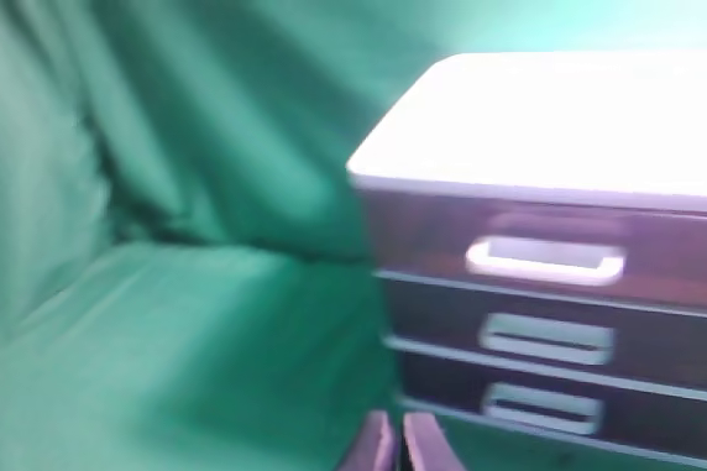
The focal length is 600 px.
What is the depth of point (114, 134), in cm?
90.1
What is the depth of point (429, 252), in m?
0.500
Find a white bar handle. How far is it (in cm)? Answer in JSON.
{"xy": [544, 258], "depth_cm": 44.9}
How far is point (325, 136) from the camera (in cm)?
75.8
